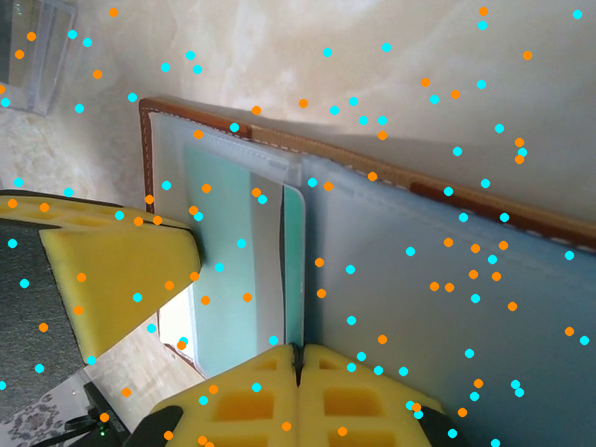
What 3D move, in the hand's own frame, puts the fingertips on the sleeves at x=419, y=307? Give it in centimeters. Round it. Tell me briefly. 2 centimeters to the right, 3 centimeters up and 1 centimeter back in the gripper frame.
